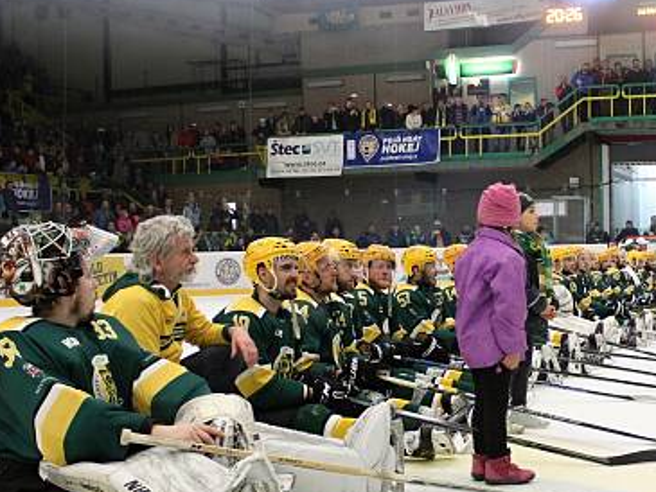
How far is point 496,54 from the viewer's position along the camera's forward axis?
29.3 metres

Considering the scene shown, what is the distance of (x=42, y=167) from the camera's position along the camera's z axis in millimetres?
27832

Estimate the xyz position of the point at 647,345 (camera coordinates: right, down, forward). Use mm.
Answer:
(3295, 1017, 10869)

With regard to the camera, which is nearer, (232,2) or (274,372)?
(274,372)

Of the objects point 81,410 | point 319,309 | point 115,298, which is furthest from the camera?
point 319,309

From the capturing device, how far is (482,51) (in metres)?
29.4

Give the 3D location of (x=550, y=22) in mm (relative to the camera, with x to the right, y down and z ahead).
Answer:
(5407, -5430, 26353)

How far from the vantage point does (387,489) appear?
174 inches

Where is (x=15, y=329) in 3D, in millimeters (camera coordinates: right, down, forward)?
(-1026, 284, 3778)

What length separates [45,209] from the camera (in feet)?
84.4

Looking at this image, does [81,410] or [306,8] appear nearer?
[81,410]

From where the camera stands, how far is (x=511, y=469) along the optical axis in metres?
4.69

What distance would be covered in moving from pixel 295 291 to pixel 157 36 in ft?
93.3

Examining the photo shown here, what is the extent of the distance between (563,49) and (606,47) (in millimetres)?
1168

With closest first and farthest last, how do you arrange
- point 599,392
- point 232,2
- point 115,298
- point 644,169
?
point 115,298 → point 599,392 → point 644,169 → point 232,2

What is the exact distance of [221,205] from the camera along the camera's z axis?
2921 cm

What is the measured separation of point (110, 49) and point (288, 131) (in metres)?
7.27

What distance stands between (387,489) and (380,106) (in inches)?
1014

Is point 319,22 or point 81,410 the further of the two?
point 319,22

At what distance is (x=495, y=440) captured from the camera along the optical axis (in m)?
4.73

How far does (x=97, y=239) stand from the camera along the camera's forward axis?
162 inches

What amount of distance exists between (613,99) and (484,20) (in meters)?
3.71

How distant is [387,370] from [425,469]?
0.97 meters
